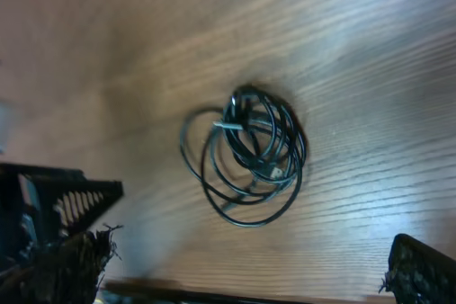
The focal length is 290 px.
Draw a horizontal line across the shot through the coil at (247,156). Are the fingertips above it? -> no
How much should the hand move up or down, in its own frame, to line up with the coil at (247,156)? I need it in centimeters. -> 7 down
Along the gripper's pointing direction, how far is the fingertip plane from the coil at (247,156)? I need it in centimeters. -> 20
